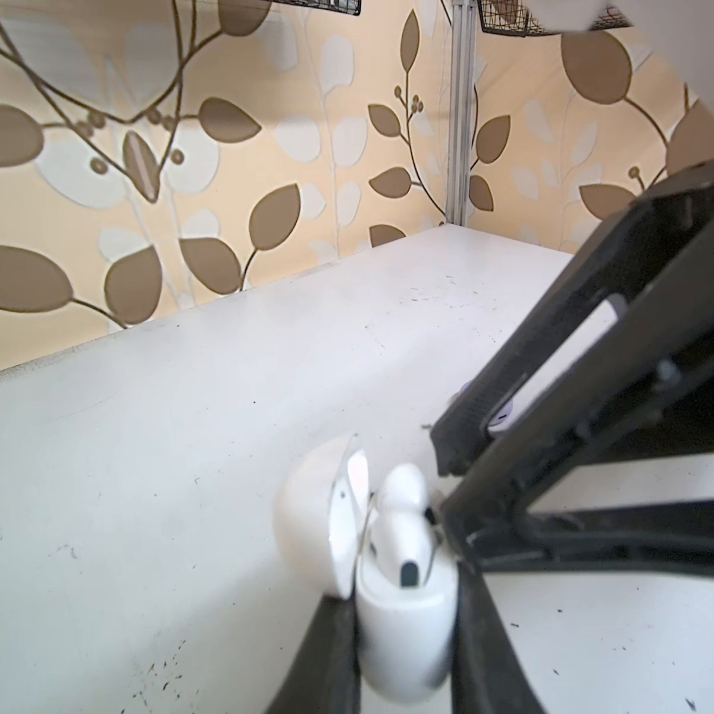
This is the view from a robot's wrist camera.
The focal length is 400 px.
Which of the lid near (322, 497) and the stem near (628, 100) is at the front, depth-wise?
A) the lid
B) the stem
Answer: A
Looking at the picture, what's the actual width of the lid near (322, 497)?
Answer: 1.9 centimeters.
